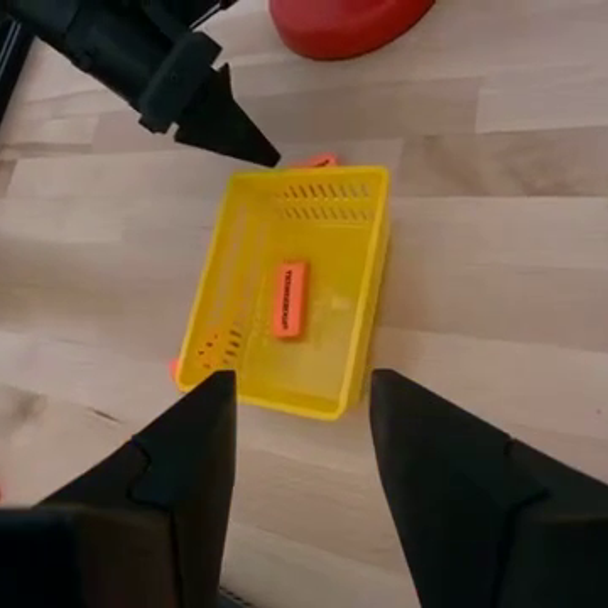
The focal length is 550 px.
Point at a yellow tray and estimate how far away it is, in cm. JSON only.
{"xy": [303, 213], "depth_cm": 38.7}
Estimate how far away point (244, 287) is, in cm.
38.8
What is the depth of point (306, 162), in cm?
41.3
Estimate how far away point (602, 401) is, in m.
0.289
